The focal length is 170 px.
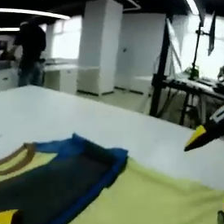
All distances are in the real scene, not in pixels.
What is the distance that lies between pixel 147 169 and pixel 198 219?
0.444 ft

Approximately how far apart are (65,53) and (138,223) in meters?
5.82

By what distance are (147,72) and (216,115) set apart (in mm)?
4814

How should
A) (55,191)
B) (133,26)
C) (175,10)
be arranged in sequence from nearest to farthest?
(55,191), (175,10), (133,26)

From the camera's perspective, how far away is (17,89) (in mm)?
921

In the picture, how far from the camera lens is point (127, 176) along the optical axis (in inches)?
11.24

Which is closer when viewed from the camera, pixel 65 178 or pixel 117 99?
pixel 65 178

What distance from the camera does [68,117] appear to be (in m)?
0.54

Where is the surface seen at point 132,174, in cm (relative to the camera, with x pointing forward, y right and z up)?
(29.2, 3.6, -10.9)

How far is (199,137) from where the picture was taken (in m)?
0.25

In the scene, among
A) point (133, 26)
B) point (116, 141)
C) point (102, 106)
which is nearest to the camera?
point (116, 141)

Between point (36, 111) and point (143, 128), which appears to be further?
point (36, 111)

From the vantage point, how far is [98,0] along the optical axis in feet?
13.19

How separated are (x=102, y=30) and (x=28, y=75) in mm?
2697

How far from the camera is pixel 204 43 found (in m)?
3.81

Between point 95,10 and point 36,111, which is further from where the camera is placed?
point 95,10

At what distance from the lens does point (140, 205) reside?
221mm

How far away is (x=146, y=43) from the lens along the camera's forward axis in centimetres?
473.9

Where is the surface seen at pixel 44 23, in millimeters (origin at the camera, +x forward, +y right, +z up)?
(5716, -2580, 3481)

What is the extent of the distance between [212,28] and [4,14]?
19.501 ft

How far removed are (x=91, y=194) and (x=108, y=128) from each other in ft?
0.86

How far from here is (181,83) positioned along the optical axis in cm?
62.0

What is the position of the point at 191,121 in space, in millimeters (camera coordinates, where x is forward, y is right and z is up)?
(2031, 1008, -88)
